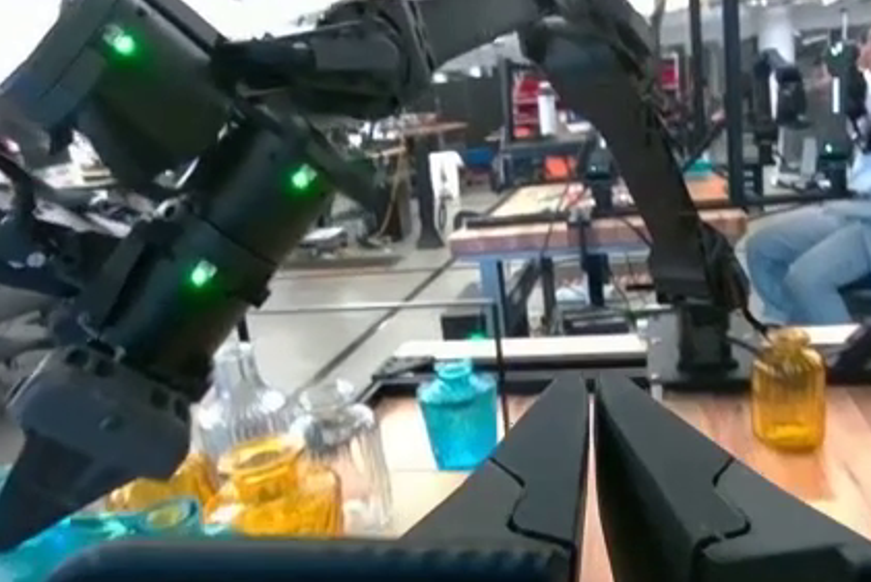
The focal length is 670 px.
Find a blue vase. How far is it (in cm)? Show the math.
Position in the image: (458, 396)
Endpoints: (423, 415), (497, 415)
Apparent span = 497 - 423 = 74 px
Physical span: about 6.4 cm
Depth = focal length * physical span / apparent span = 670 * 6.4 / 74 = 57.9 cm
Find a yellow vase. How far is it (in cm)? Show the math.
Position in the image: (789, 411)
Endpoints: (789, 330), (789, 450)
Apparent span = 450 - 330 = 120 px
Physical span: about 10.3 cm
Depth = focal length * physical span / apparent span = 670 * 10.3 / 120 = 57.5 cm
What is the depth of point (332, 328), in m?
3.847
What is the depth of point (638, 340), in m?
0.831
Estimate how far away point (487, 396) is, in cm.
57.9
